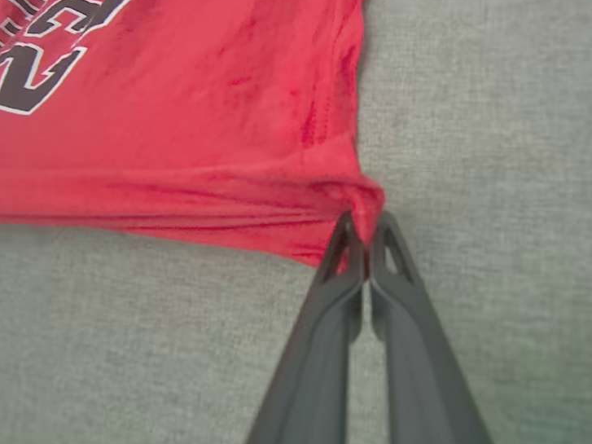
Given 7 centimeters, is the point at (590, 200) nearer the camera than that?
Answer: No
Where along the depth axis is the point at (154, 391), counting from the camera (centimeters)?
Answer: 15.0 centimeters
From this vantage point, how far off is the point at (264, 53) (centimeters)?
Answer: 17.6 centimeters
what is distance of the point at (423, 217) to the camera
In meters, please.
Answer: 0.131 meters
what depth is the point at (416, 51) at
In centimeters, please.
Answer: 15.6 centimeters
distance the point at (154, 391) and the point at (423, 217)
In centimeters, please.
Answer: 11.2 centimeters
